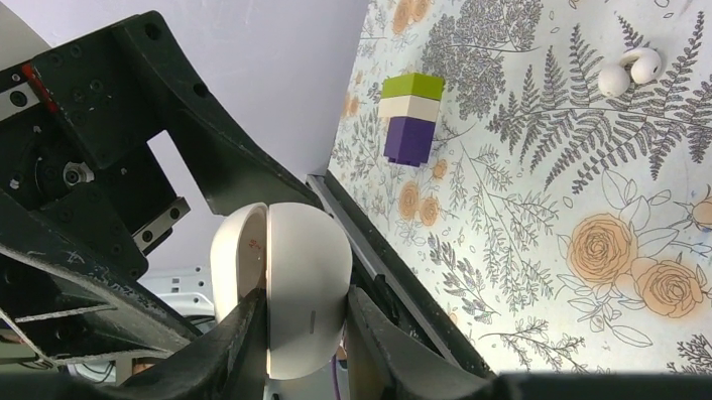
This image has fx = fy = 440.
If the green-white-purple block at pixel 409,131 is struck on the side facing away from the earbud at pixel 644,58, which way does it get knocked from the camera's view, left or right?
right
If the green-white-purple block at pixel 409,131 started tipping sideways toward the earbud at pixel 644,58, which side of the green-white-purple block at pixel 409,131, right or left as the camera sees it, would need a brace?
right
Which of the green-white-purple block at pixel 409,131 or the earbud at pixel 644,58 could a straight wire from the camera reach only using the longer length?
the green-white-purple block
